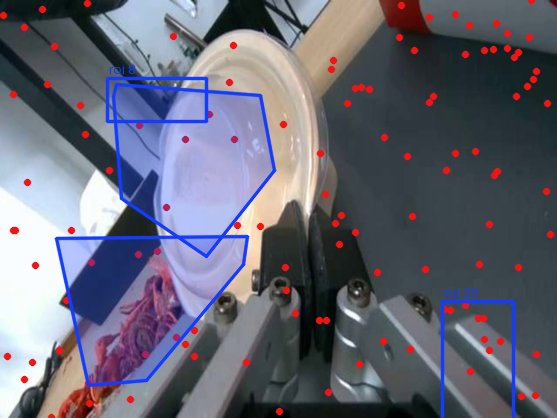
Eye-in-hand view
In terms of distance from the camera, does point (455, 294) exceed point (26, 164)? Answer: No
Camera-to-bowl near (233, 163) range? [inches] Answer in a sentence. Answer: The bowl near (233, 163) sits 6.6 in from the camera.
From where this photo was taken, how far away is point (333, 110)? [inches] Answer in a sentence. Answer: In this image, the depth of point (333, 110) is roughly 11.7 in.
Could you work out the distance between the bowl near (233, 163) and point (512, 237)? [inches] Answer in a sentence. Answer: From the bowl near (233, 163) to point (512, 237) it is 5.5 in.
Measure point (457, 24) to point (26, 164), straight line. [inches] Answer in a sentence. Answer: The Euclidean distance from point (457, 24) to point (26, 164) measures 30.4 in.
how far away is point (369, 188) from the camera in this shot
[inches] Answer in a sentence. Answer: The picture puts point (369, 188) at a depth of 8.0 in.
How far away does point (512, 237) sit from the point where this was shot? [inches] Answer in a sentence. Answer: The distance between the lens and point (512, 237) is 4.8 in.
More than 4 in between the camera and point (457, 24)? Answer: Yes
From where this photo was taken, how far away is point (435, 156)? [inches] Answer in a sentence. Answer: The z-distance from the camera to point (435, 156) is 6.7 in.
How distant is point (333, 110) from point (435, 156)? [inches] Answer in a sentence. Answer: The direct distance between point (435, 156) and point (333, 110) works out to 5.6 in.
